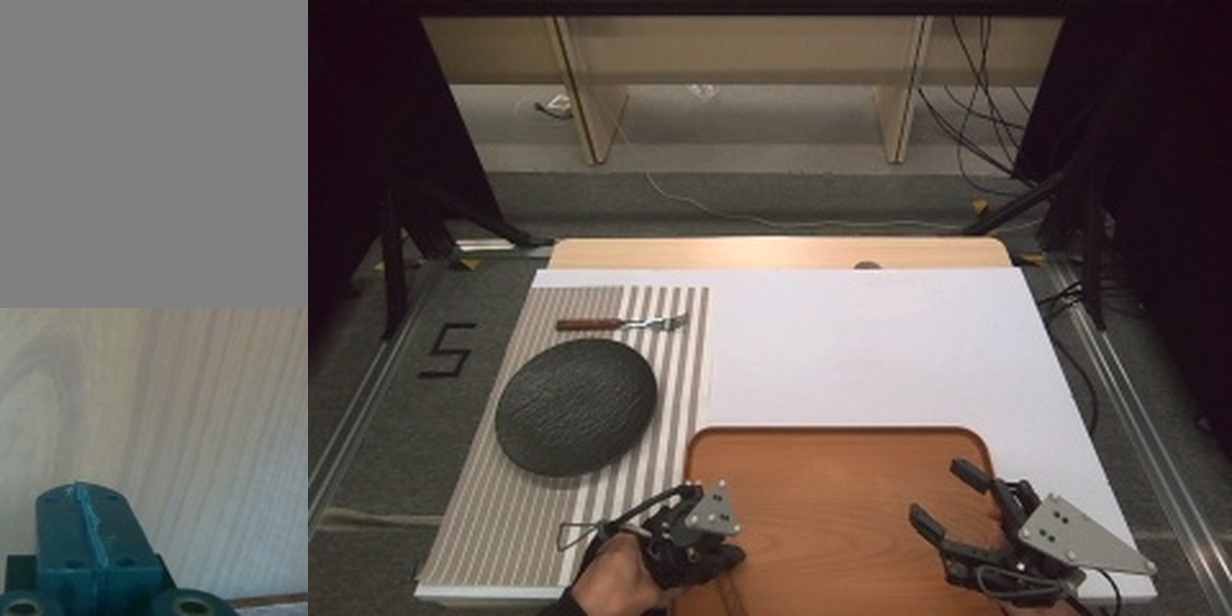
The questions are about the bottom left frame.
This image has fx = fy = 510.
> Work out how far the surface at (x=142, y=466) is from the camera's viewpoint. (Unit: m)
I'd say 0.124 metres.
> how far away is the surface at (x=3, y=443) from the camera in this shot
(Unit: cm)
11.5 centimetres, roughly.
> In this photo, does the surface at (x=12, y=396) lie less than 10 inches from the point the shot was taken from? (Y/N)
Y
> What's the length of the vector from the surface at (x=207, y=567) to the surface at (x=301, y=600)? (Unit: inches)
roughly 0.9 inches
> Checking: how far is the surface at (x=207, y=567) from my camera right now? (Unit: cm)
About 12.1 centimetres from the camera.
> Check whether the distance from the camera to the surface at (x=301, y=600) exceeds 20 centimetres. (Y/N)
N
